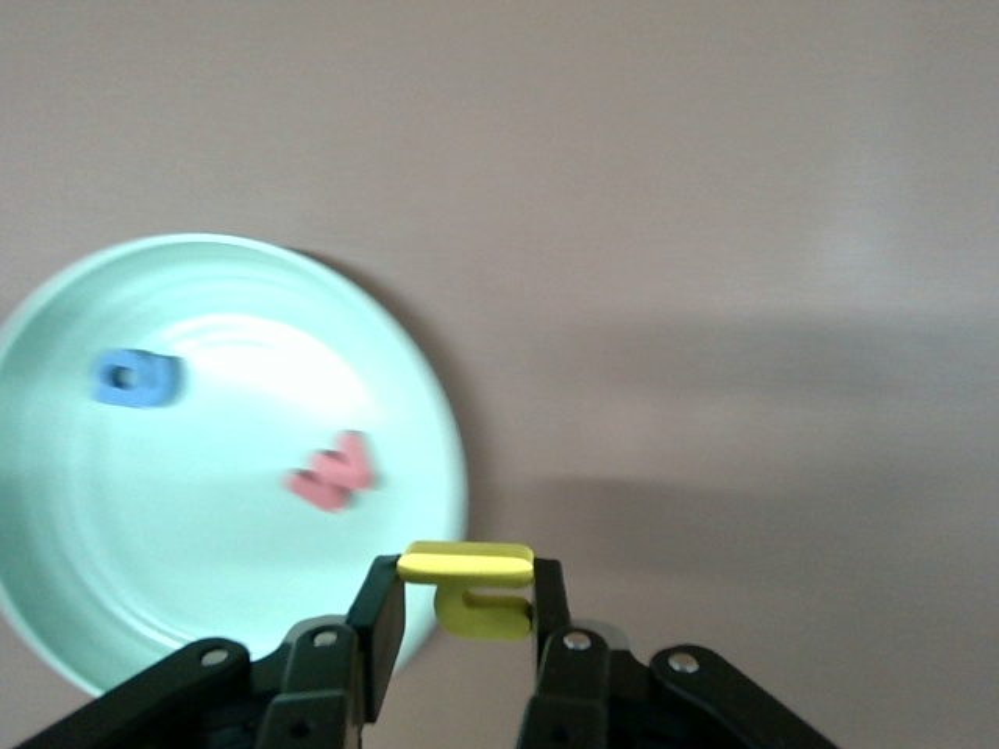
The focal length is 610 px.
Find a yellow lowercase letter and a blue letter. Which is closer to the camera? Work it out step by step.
Yellow lowercase letter: pixel (467, 585), depth: about 15.2 cm
Blue letter: pixel (138, 379), depth: about 25.0 cm
Comparison: 15.2 < 25.0
Closer to the camera: yellow lowercase letter
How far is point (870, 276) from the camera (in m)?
0.24
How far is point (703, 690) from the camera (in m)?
0.10
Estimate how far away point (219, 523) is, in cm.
25.8
